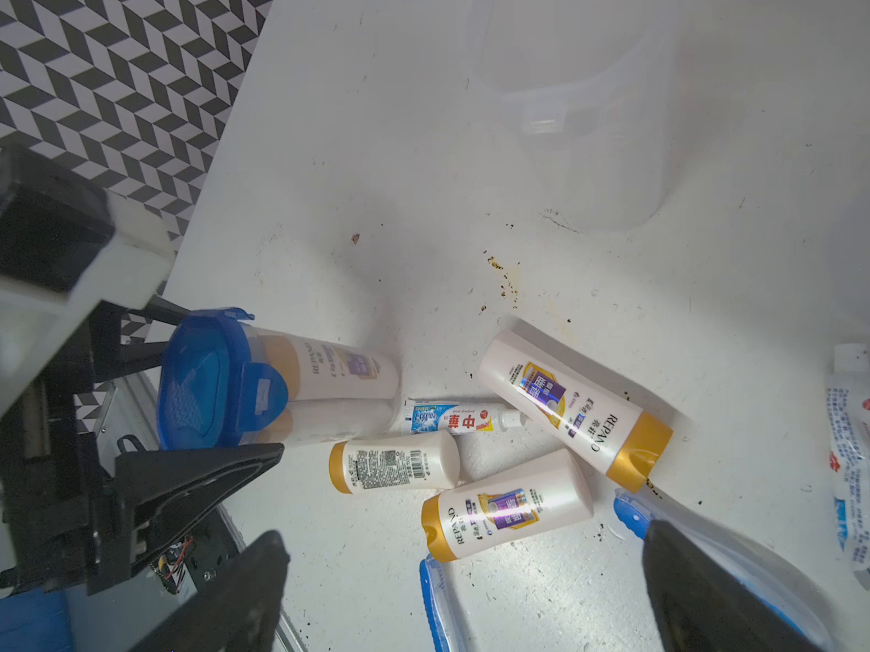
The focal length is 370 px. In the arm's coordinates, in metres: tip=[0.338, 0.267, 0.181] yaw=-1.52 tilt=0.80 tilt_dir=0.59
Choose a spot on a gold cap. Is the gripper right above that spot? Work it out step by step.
Gold cap: at (642, 449)
Where the gripper would land: (558, 474)
Offset right in the picture: about 0.045 m
Offset up in the picture: about 0.016 m
Picture right, in the arm's axes = (cos(yaw), sin(yaw)) = (cos(-1.52), sin(-1.52)) = (0.051, -0.999)
Picture up, in the arm's axes = (-sin(yaw), cos(yaw)) = (0.999, 0.051)
Move = offset right * picture right + offset up * picture up = 0.045 * (0.051, -0.999) + 0.016 * (0.999, 0.051) = (0.018, -0.044) m
New position = tip + move = (0.338, 0.267) + (0.018, -0.044) = (0.356, 0.223) m
Length of the move = sqrt(0.018^2 + (-0.044)^2) = 0.048 m
Lined up (within 0.02 m)? 0.048 >= 0.02, so no
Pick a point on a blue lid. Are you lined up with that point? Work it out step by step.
Blue lid: at (225, 395)
Where the gripper would land: (558, 474)
Offset right in the picture: about -0.139 m
Offset up in the picture: about 0.040 m
Picture right, in the arm's axes = (cos(yaw), sin(yaw)) = (cos(-1.52), sin(-1.52)) = (0.051, -0.999)
Picture up, in the arm's axes = (-sin(yaw), cos(yaw)) = (0.999, 0.051)
Move = offset right * picture right + offset up * picture up = -0.139 * (0.051, -0.999) + 0.040 * (0.999, 0.051) = (0.033, 0.141) m
New position = tip + move = (0.338, 0.267) + (0.033, 0.141) = (0.371, 0.408) m
Length of the move = sqrt(0.033^2 + 0.141^2) = 0.145 m
Lined up (within 0.02 m)? 0.145 >= 0.02, so no
